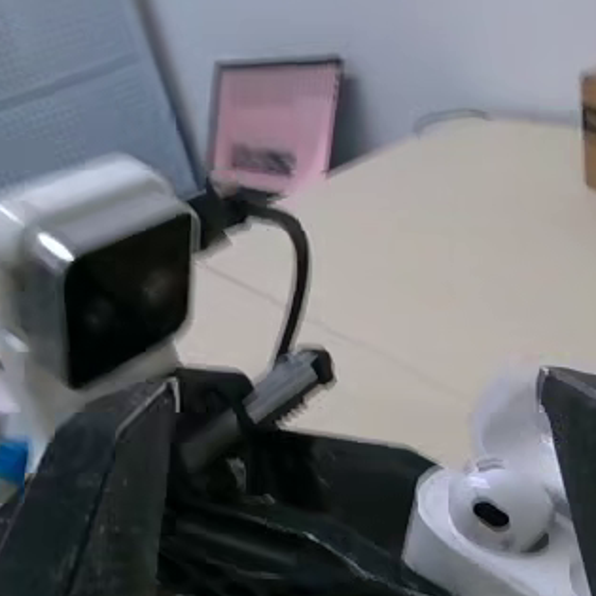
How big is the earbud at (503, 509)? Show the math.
Physical span ≈ 1.8 cm
Edge pixels: (452, 484), (547, 532)
Span in pixels = √((547 - 452)² + (532 - 484)²) = 106 px
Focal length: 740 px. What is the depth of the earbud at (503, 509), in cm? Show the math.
Depth = focal length · physical span / span in pixels = 740 · 1.8 / 106 = 12.6 cm
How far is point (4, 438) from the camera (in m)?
0.236
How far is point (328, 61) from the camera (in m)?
0.968
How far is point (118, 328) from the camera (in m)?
0.189
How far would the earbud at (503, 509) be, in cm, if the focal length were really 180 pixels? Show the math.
Depth = focal length · physical span / span in pixels = 180 · 1.8 / 106 = 3.1 cm
